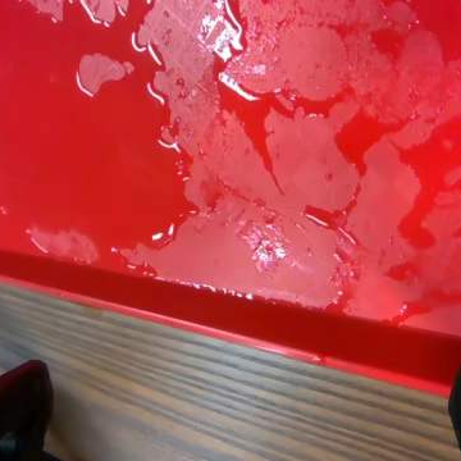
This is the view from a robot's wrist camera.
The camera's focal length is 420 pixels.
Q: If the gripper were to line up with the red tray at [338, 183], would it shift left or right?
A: The red tray at [338, 183]? right.
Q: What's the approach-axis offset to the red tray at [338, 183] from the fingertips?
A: 2.7 in or so.
